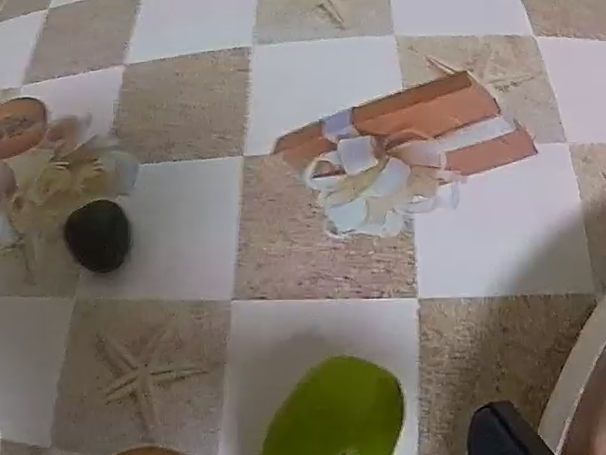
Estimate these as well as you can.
Using the usual image convention with the origin at the top-left corner, which has a smaller row index: the dark fruit near column 97, row 232 or the green mango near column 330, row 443?
the dark fruit
If you stood beside the camera facing the same way as the lens, which side is the dark fruit near column 97, row 232 on, left or right?
left
Which way do you tap the green mango, right or left in this view, to open the gap between it and the dark fruit near column 97, row 232?
right
